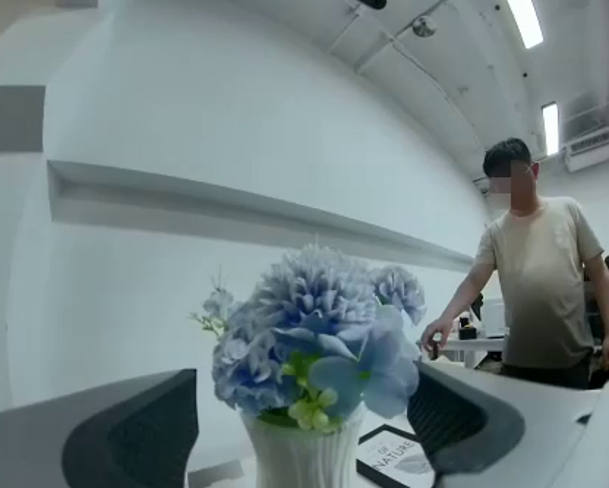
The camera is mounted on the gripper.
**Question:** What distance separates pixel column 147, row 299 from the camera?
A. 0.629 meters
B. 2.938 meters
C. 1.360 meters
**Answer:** A. 0.629 meters

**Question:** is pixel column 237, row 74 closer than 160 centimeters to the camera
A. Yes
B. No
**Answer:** A. Yes

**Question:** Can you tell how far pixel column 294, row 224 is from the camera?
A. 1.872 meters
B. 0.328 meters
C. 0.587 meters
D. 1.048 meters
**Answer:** D. 1.048 meters

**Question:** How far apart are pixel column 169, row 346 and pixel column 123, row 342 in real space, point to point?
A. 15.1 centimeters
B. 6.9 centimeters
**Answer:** A. 15.1 centimeters

